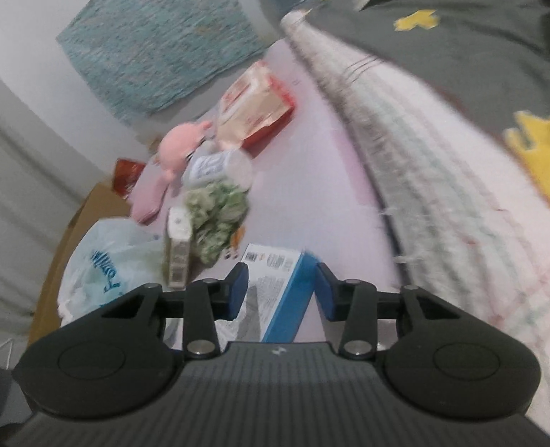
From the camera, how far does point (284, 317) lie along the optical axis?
0.443 ft

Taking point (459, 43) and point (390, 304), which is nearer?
point (390, 304)

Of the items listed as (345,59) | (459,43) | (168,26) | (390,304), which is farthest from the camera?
(168,26)

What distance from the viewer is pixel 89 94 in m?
1.517

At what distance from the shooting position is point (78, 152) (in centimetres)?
132.3

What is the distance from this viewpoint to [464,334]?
53mm

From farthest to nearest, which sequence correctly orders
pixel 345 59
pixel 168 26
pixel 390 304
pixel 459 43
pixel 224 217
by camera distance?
pixel 168 26
pixel 224 217
pixel 345 59
pixel 459 43
pixel 390 304

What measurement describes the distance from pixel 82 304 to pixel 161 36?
6.025 ft

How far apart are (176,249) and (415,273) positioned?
214mm

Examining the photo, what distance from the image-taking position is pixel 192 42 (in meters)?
1.419

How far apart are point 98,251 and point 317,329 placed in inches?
10.69

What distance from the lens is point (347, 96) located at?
0.194 meters

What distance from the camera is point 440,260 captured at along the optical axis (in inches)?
3.95

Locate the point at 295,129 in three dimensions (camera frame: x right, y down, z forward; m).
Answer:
(0.022, -0.101, 0.274)

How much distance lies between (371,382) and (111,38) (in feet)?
6.984

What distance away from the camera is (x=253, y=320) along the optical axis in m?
0.140

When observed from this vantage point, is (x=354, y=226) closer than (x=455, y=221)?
No

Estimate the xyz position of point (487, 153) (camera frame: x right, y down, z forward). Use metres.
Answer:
(0.105, -0.032, 0.097)

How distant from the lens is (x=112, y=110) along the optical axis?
167.5 cm

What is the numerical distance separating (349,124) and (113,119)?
213.9cm

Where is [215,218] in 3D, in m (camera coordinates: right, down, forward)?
(-0.061, -0.005, 0.270)

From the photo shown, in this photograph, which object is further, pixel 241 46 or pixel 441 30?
pixel 241 46

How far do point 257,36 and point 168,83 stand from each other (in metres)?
0.706
